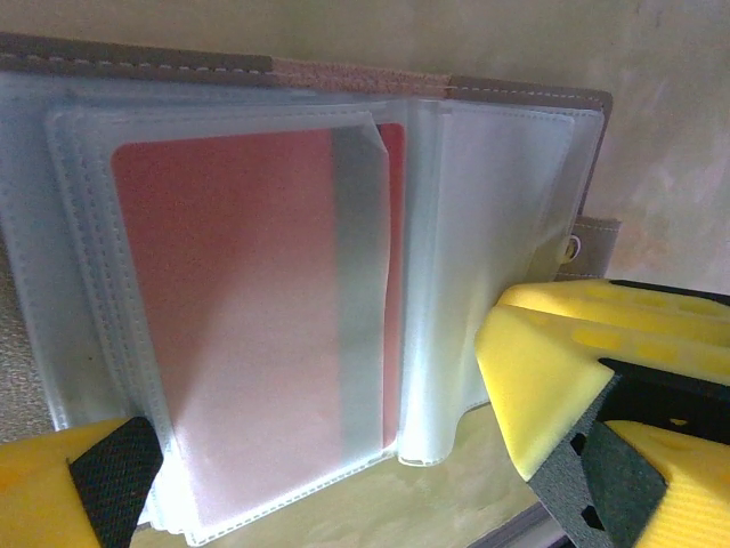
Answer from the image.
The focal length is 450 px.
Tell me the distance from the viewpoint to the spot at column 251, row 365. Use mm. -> Seen from the camera, the spot at column 251, row 365 lies at a depth of 96mm.
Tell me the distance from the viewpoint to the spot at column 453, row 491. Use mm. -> Seen from the camera, the spot at column 453, row 491 lies at a depth of 170mm.
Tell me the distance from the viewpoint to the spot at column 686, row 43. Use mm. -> Seen from the camera, the spot at column 686, row 43 lies at a depth of 151mm.
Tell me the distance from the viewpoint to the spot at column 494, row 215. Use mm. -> Seen from the camera, the spot at column 494, row 215 lies at a depth of 118mm.
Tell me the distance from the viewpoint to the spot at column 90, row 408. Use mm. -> Seen from the camera, the spot at column 90, row 408 lies at a depth of 86mm.
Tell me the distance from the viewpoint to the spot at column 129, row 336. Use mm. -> Seen from the camera, the spot at column 129, row 336 lies at a depth of 81mm.
